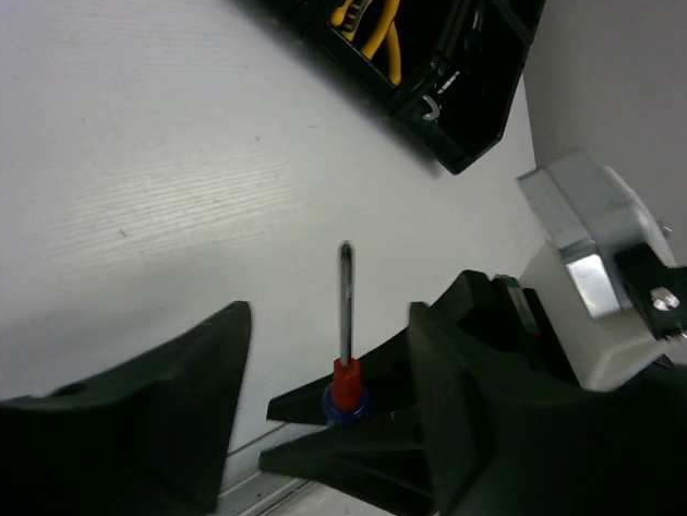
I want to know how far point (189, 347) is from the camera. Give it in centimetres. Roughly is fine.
Around 10 centimetres.

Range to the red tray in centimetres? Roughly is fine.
I can't answer that: there isn't a red tray in the photo.

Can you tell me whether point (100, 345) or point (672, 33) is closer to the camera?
That would be point (100, 345).

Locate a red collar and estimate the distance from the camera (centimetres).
(345, 383), 17 centimetres

